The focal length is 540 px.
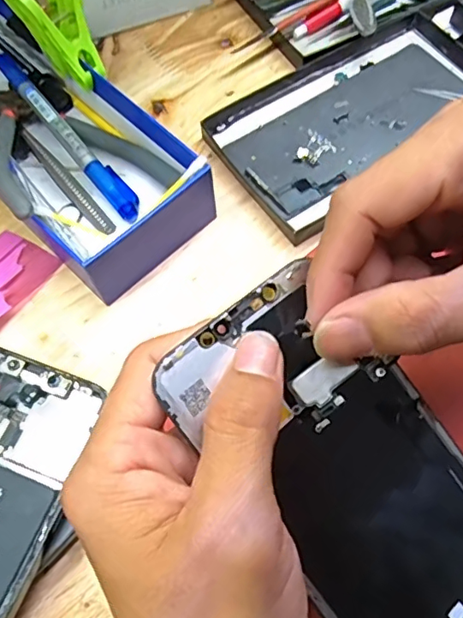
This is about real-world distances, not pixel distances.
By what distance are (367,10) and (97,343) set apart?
256mm

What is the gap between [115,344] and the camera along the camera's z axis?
0.281 metres

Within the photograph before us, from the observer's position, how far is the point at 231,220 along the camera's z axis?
0.310m

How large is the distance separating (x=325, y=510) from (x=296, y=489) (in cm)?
2.3

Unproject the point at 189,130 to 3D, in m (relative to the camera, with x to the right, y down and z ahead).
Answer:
(-0.026, -0.111, 0.338)

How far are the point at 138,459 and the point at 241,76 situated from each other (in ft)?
0.912

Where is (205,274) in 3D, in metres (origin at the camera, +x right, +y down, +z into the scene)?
(-0.014, -0.019, 0.296)

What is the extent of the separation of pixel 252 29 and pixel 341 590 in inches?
14.83

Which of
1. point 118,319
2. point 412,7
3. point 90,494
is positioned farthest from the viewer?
point 412,7

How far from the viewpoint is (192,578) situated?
0.134 m

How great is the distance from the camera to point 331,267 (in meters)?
0.167

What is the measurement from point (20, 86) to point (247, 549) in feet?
0.970

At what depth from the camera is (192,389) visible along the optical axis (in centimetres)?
17.3

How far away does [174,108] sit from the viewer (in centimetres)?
34.6

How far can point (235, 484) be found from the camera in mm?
139

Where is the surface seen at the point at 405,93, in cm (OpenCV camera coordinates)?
(11.0, -13.6, 33.6)

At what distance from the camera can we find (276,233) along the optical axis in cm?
30.6

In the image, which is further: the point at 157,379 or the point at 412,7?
the point at 412,7

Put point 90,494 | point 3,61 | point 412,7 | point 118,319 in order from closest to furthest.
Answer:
point 90,494
point 118,319
point 3,61
point 412,7

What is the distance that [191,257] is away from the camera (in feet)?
0.983

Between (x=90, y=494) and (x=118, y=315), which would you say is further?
(x=118, y=315)

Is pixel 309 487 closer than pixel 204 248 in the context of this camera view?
No
